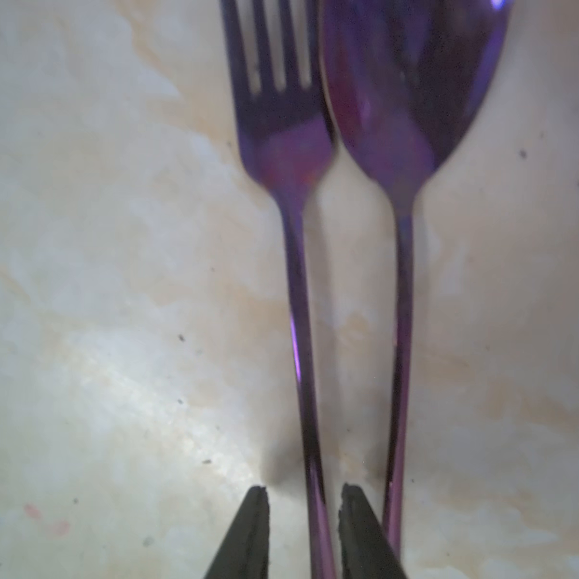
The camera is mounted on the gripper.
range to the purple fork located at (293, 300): 0.09 metres
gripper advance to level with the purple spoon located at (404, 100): 0.03 metres
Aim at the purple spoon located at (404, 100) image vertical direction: up
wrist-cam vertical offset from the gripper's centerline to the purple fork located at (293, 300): up 0.05 metres
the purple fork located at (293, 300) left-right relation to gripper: left
